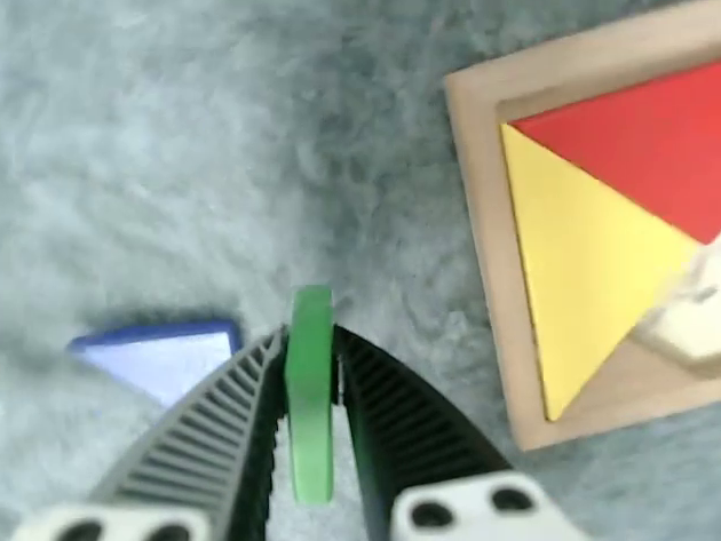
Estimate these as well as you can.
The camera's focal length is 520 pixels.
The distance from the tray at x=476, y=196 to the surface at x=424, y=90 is three centimetres.
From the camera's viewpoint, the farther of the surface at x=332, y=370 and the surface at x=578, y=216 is the surface at x=578, y=216.
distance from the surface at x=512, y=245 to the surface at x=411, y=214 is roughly three centimetres
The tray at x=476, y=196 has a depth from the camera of fourteen centimetres.
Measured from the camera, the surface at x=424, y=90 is thirteen centimetres away.
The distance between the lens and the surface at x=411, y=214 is fifteen centimetres.
